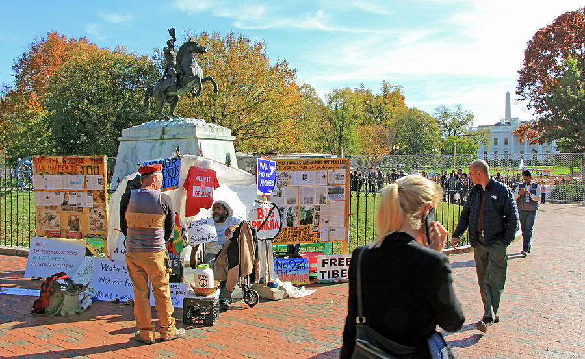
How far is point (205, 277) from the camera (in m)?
5.28
